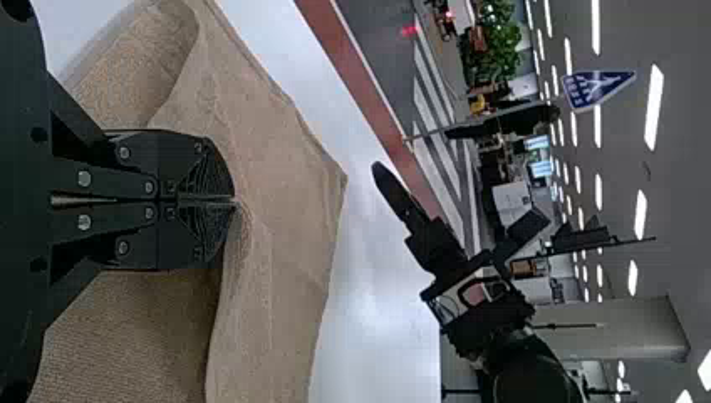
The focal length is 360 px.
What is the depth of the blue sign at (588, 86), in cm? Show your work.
Physical span ≈ 47.2 cm
Edges: (567, 97), (621, 70)
Span in the image = sqrt((621 - 567)^2 + (97 - 70)^2) = 60 px
Depth = focal length * physical span / span in the image = 360 * 47.2 / 60 = 283.2 cm
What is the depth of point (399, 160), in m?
3.580
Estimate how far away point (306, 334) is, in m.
0.405
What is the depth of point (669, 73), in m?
3.869
